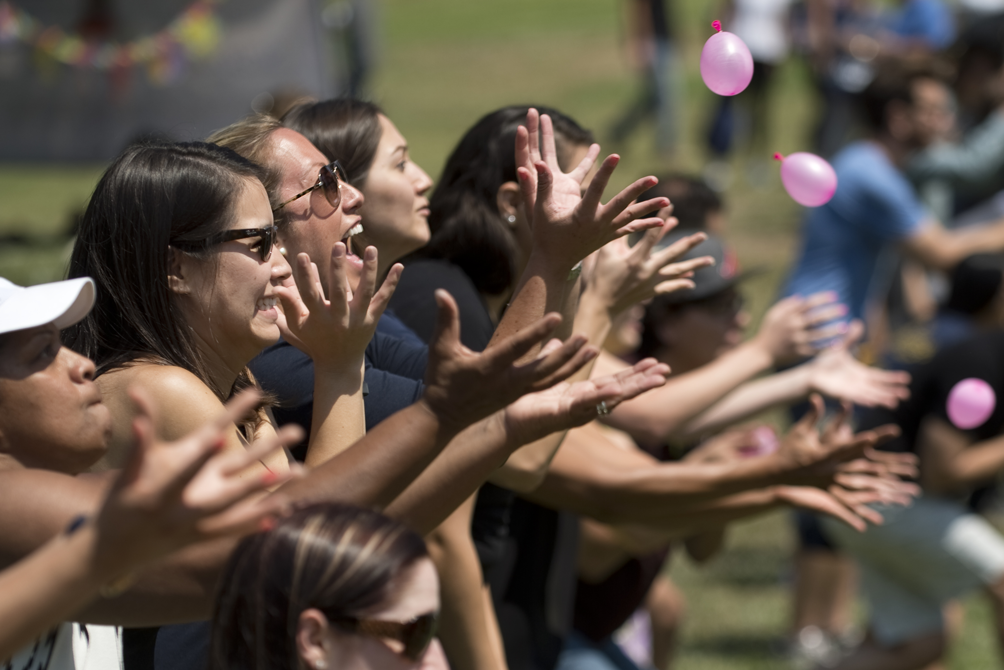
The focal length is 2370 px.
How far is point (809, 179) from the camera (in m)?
5.43
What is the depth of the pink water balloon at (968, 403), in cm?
807.8
